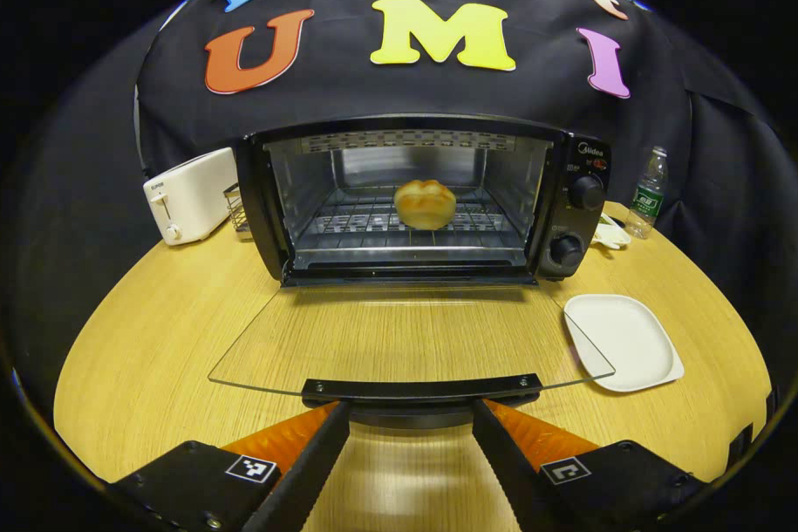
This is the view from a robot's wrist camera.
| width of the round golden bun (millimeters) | 62 |
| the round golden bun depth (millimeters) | 267 |
